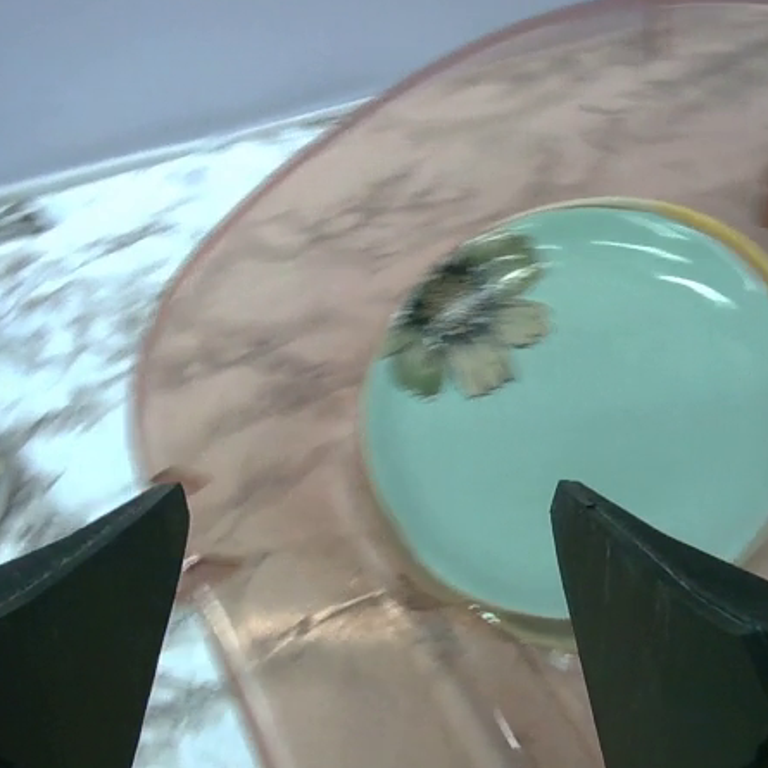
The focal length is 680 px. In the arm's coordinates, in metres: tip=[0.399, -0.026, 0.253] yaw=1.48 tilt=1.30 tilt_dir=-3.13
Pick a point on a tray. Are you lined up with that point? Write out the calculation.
Tray: at (732, 107)
Where the gripper would land if it went straight down: (511, 596)
Offset right in the image ≈ 0.149 m
Offset up in the image ≈ 0.293 m
Image right, in the arm's axes = (cos(yaw), sin(yaw)) = (cos(1.48), sin(1.48)) = (0.091, 0.996)
Image up, in the arm's axes = (-sin(yaw), cos(yaw)) = (-0.996, 0.091)
Move = offset right × image right + offset up × image up = 0.149 × (0.091, 0.996) + 0.293 × (-0.996, 0.091) = (-0.278, 0.175) m
New position = tip + move = (0.399, -0.026) + (-0.278, 0.175) = (0.121, 0.149) m
Length of the move = √((-0.278)² + 0.175²) = 0.328 m
Lined up (within 0.02 m)? 0.328 ≥ 0.02, so no
